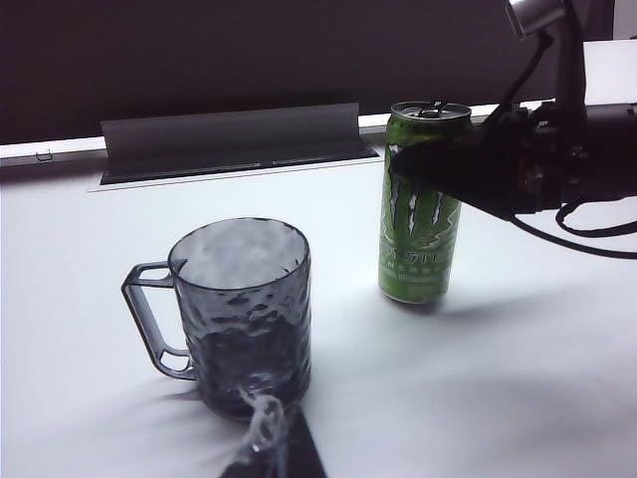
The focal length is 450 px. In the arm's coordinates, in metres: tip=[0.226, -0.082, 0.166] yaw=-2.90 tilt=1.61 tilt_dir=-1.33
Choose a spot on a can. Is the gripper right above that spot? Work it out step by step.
Can: at (416, 245)
Where the gripper would land: below the image
Gap right in the image: about 0.067 m
Gap up in the image: about 0.221 m
Image right, in the arm's axes = (cos(yaw), sin(yaw)) = (cos(-2.90), sin(-2.90)) = (-0.971, -0.239)
Image up, in the arm's axes = (-sin(yaw), cos(yaw)) = (0.239, -0.971)
Move = gap right * image right + gap up * image up = 0.067 * (-0.971, -0.239) + 0.221 * (0.239, -0.971) = (-0.012, -0.231) m
New position = tip + move = (0.226, -0.082) + (-0.012, -0.231) = (0.214, -0.313) m
Length of the move = sqrt((-0.012)^2 + (-0.231)^2) = 0.231 m
Lined up (within 0.02 m)? 0.231 >= 0.02, so no
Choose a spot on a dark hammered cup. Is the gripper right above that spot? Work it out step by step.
Dark hammered cup: at (245, 303)
Where the gripper would land: below the image
Gap right in the image: about -0.035 m
Gap up in the image: about 0.117 m
Image right, in the arm's axes = (cos(yaw), sin(yaw)) = (cos(-2.90), sin(-2.90)) = (-0.971, -0.239)
Image up, in the arm's axes = (-sin(yaw), cos(yaw)) = (0.239, -0.971)
Move = gap right * image right + gap up * image up = -0.035 * (-0.971, -0.239) + 0.117 * (0.239, -0.971) = (0.062, -0.105) m
New position = tip + move = (0.226, -0.082) + (0.062, -0.105) = (0.288, -0.187) m
Length of the move = sqrt(0.062^2 + (-0.105)^2) = 0.122 m
Lined up (within 0.02 m)? 0.122 >= 0.02, so no
